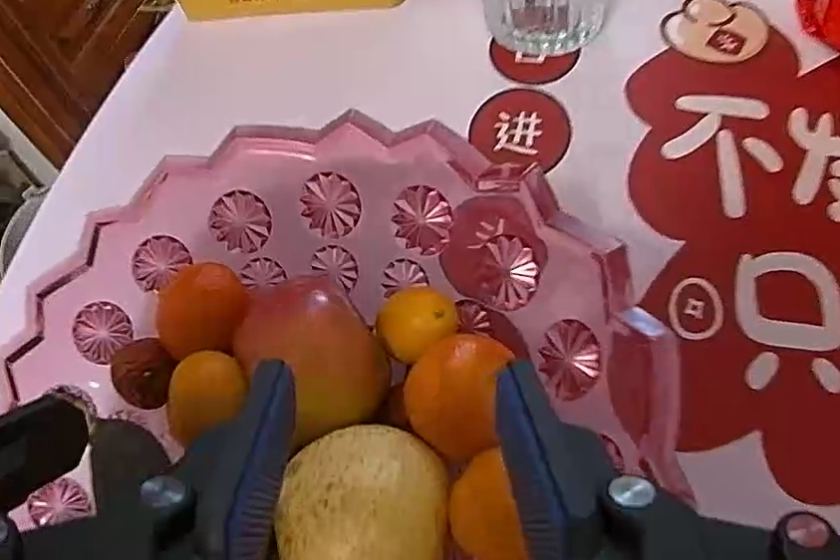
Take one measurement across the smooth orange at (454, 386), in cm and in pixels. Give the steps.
True size ≈ 4.2 cm
Opposite edges: (442, 454), (465, 333)
Size in the image = √((465 − 442)² + (454 − 333)²) = 123 px
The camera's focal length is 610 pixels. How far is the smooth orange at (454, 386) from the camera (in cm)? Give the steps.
Depth = focal length × true size / size in the image = 610 × 4.2 / 123 = 20.8 cm
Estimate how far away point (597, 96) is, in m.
0.33
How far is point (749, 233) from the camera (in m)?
0.26
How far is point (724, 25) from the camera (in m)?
0.34
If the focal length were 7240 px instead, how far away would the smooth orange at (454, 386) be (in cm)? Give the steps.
Depth = focal length × true size / size in the image = 7240 × 4.2 / 123 = 247.2 cm
